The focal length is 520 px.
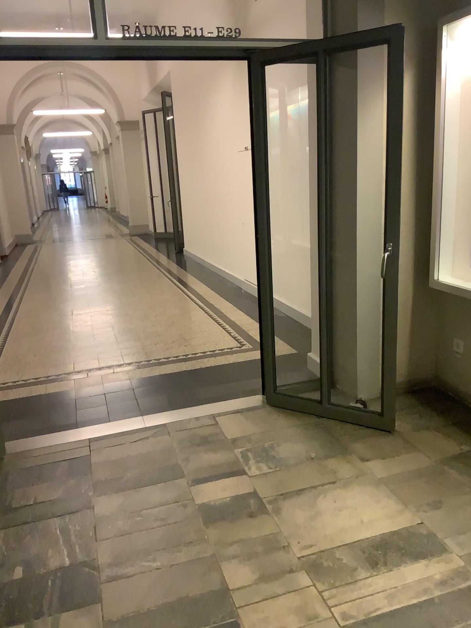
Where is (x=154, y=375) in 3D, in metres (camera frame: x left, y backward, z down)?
(0.62, -4.03, 0.53)

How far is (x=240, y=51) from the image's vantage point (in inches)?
114

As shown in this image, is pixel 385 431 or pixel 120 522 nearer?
pixel 120 522

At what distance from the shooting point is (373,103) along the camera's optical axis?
9.57 feet

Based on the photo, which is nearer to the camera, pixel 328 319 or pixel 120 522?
pixel 120 522

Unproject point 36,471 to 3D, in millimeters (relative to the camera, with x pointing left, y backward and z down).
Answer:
(1045, -2760, 866)

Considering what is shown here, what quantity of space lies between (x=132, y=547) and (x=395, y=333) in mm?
1690

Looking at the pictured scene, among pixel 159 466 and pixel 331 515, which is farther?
pixel 159 466

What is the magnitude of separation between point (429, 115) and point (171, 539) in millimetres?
2669

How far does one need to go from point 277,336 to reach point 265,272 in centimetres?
65

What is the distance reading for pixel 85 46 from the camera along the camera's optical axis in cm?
275

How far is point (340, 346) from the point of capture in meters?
3.37

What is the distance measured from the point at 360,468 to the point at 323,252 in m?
1.20

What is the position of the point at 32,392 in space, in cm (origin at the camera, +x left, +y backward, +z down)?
(148, -381, 62)

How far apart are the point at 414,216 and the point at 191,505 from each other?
2.17 metres

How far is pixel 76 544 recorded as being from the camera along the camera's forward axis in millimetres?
2193

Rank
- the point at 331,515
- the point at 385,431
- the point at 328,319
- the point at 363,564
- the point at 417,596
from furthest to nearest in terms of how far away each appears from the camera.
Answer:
the point at 328,319 → the point at 385,431 → the point at 331,515 → the point at 363,564 → the point at 417,596

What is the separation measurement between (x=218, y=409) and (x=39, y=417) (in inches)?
46.1

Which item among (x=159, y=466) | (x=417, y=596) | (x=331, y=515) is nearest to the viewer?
(x=417, y=596)

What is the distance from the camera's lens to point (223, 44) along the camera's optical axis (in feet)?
9.57

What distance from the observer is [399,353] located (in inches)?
115

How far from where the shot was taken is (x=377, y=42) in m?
2.63

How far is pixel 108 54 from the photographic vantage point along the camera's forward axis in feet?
9.22
